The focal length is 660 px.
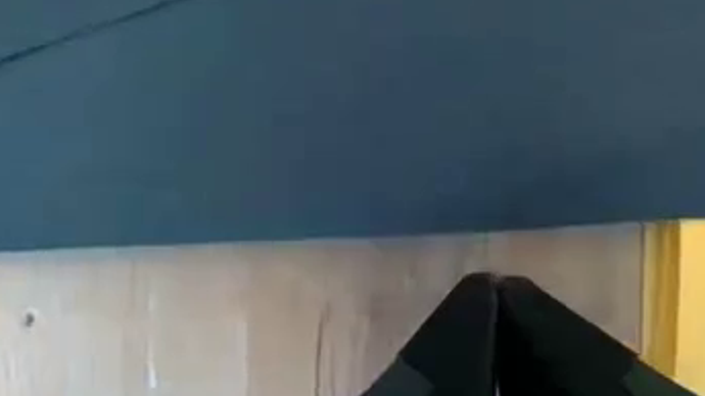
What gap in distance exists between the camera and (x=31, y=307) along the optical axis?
11.6 centimetres

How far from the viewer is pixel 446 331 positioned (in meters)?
0.08

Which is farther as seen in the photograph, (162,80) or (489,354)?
(162,80)

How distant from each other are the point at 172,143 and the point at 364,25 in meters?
0.04

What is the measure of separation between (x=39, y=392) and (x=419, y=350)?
0.245 feet

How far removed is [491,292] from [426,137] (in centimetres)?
2.7

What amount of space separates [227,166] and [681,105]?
71mm

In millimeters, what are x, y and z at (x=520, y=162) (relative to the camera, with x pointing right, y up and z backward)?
(26, 6, -101)

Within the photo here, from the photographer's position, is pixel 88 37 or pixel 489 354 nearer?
pixel 489 354

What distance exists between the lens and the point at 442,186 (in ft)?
0.34

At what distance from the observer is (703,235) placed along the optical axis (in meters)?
0.10

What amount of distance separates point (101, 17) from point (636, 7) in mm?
84

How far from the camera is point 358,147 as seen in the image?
105mm

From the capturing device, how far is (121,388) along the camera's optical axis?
0.12 meters

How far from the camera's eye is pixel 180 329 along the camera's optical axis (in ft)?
0.37

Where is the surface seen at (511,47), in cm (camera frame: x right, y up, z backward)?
(2.5, 2.3, -10.0)

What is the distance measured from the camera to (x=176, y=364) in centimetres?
11.3

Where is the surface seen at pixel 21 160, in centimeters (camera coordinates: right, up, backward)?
(-5.3, 0.6, -11.4)

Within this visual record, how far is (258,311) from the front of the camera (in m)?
0.11

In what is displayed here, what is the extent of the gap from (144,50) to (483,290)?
0.215 feet
